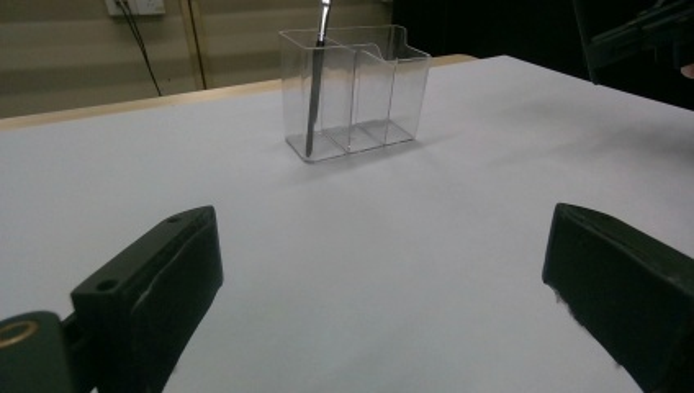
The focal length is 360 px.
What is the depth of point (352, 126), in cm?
32.0
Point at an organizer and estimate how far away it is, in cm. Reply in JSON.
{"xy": [374, 69], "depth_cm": 29.8}
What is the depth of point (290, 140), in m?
0.338
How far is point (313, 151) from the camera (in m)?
0.315
